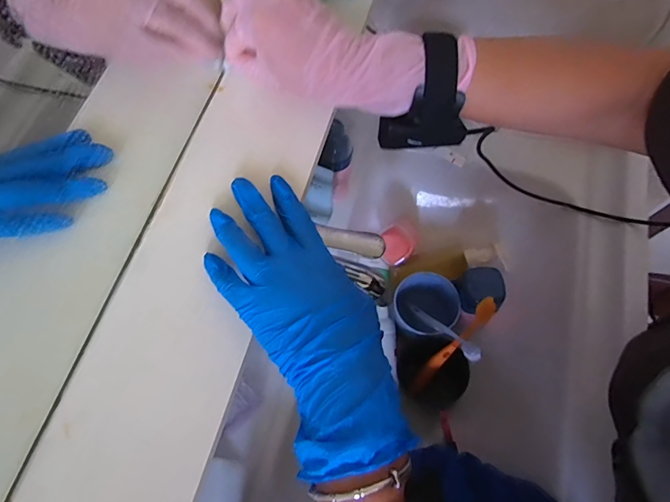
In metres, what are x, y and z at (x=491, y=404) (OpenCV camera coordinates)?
(0.201, 0.196, 0.533)

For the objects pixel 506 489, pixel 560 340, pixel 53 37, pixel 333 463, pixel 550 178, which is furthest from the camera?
pixel 550 178

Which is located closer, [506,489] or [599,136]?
[599,136]

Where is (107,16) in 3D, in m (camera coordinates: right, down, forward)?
(-0.163, -0.168, 0.299)

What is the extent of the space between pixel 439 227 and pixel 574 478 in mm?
350

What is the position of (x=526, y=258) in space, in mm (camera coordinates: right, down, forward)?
(271, 11, 588)

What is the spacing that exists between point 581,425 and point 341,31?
46.6 cm

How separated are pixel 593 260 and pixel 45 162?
23.02 inches

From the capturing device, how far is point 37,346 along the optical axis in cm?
29.5

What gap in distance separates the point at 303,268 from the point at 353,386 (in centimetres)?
7.5

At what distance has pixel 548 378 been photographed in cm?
50.1

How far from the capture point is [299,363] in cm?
22.4

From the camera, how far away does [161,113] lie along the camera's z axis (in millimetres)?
335

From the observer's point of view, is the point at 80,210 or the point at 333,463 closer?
the point at 333,463

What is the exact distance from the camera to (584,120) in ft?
0.968

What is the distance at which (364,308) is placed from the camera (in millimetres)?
256

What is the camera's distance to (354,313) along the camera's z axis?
245mm

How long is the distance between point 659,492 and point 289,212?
31.0 centimetres

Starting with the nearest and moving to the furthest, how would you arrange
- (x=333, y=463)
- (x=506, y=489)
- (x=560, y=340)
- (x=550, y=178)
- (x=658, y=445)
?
(x=333, y=463), (x=658, y=445), (x=506, y=489), (x=560, y=340), (x=550, y=178)

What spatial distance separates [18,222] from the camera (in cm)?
28.8

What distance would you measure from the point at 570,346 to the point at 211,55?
49.4cm

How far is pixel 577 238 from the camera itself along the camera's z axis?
544 millimetres
